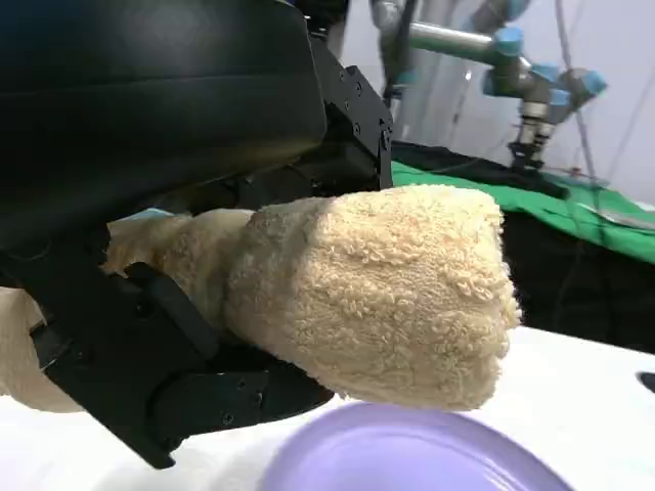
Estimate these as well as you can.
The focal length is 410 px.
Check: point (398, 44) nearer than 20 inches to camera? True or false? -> False.
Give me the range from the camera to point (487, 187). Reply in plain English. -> Roughly 35.2 inches.
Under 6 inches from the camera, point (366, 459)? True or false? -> False.
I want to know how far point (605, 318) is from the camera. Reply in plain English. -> 31.0 inches or so.
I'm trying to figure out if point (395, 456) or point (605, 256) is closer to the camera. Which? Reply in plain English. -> Closer: point (395, 456)
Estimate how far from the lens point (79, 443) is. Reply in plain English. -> Maybe 9.7 inches.
